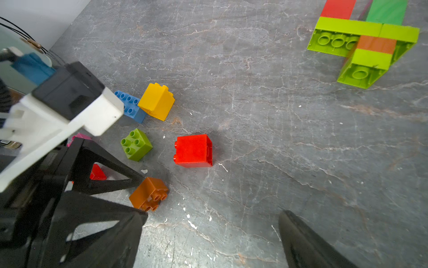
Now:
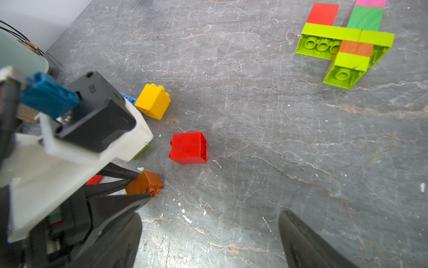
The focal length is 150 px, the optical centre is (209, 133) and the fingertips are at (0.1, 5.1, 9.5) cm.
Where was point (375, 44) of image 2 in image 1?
[398, 40]
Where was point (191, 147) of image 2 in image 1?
[196, 150]
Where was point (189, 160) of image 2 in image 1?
[194, 163]
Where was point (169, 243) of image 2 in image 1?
[174, 249]
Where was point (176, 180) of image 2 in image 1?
[180, 183]
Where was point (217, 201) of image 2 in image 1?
[223, 207]
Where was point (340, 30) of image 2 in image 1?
[359, 24]
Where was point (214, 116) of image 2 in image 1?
[220, 117]
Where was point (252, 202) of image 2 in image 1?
[261, 209]
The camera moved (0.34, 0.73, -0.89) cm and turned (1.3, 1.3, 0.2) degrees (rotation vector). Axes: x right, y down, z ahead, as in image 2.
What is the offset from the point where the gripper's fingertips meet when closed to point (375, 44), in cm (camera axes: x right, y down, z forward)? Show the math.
Same point in image 1: (398, 40)
Lens distortion: small
With the camera's turn undone = (398, 40) rotated by (-1.3, -1.3, -0.2) degrees = (387, 46)
Shift in x = 387 - 375 = 12 px
Pixels from centre = 387 - 209 = 178 px
Depth = (focal length * move right - pixels from centre * move ahead) / shift = (150 * 0.34 - 178 * (-0.89)) / 12 = (51 - (-158.42)) / 12 = 209.42 / 12 = 17.5 cm
Right of the camera ~ 19.5 cm
Down from the camera ~ -9.7 cm
From the fingertips = (right, down, depth) - fingertips = (19.5, -9.7, 17.5) - (0.1, 5.1, 9.5) = (19.4, -14.8, 8.0) cm
If I closed now, would that point be between the fingertips? no
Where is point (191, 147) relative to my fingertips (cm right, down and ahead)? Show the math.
Same point in image 1: (196, 150)
Lens distortion: small
With the camera's turn undone = (196, 150) rotated by (-1.3, -1.3, -0.2) degrees = (193, 154)
Shift in y = 154 - 147 = 7 px, too small to triangulate
Depth ~ 18.3 cm
Right of the camera = (x - centre x) * depth / focal length = (191 - 209) * 18.3 / 150 = -2.2 cm
Down from the camera = (y - centre y) * depth / focal length = (147 - 133) * 18.3 / 150 = 1.7 cm
From the fingertips = (right, down, depth) - fingertips = (-2.2, 1.7, 18.3) - (0.1, 5.1, 9.5) = (-2.3, -3.4, 8.8) cm
If I closed now, would that point be between the fingertips? no
